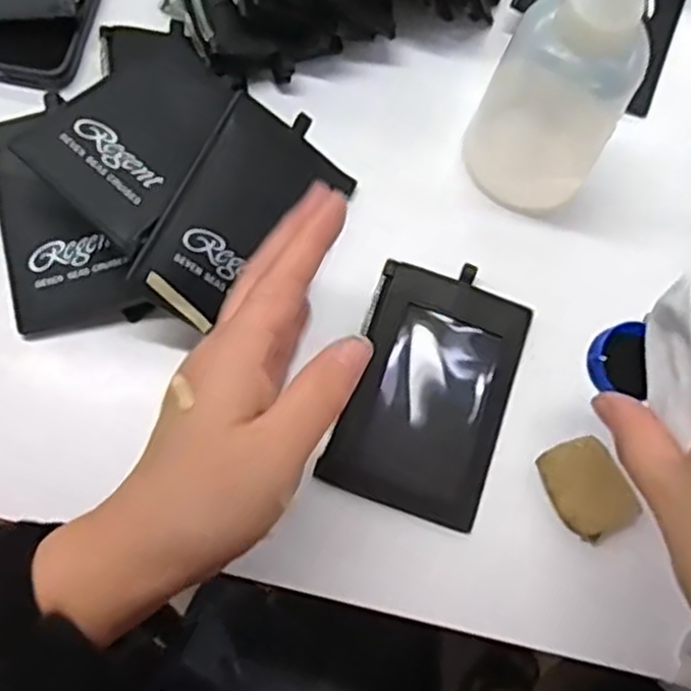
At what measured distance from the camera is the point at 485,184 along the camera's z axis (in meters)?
0.393

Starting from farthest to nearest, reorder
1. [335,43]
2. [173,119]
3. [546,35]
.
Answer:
[335,43]
[173,119]
[546,35]

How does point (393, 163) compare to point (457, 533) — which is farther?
point (393, 163)

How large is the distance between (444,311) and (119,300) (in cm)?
15.2

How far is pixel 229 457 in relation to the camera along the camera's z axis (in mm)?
243

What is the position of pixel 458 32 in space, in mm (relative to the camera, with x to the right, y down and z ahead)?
(62, -174, 430)

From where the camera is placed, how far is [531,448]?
0.357 metres

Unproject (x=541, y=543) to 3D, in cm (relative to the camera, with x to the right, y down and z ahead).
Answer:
(8.5, 8.6, 34.6)

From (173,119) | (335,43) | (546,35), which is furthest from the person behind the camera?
(335,43)

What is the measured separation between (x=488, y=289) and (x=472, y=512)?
10.5 centimetres

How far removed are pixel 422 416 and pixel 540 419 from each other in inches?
2.17

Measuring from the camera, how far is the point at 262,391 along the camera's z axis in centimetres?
25.9

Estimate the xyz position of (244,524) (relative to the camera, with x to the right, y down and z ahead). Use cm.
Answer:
(-3.2, 5.6, 24.7)

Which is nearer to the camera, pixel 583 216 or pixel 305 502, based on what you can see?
pixel 305 502

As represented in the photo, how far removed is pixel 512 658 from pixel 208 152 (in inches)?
32.45

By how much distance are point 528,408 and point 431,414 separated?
46 millimetres

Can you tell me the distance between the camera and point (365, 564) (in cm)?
34.1

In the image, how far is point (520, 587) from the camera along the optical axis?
341mm

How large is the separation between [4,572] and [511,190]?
0.921ft

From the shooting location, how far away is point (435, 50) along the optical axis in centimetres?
42.8

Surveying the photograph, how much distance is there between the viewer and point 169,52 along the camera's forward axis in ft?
1.268

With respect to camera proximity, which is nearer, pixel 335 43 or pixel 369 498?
pixel 369 498

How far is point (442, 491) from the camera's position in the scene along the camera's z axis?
0.349 meters
